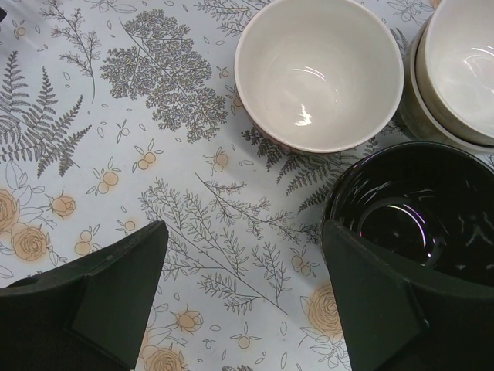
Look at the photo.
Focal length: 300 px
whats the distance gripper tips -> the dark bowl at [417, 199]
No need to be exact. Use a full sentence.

The distance from the fingertips to the dark bowl at [417, 199] is 139 mm.

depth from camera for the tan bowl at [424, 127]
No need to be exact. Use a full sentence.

From the lens, the tan bowl at [424, 127] is about 217 mm away.

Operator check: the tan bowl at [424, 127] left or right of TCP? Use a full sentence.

Relative to the gripper, the tan bowl at [424, 127] is on the right.

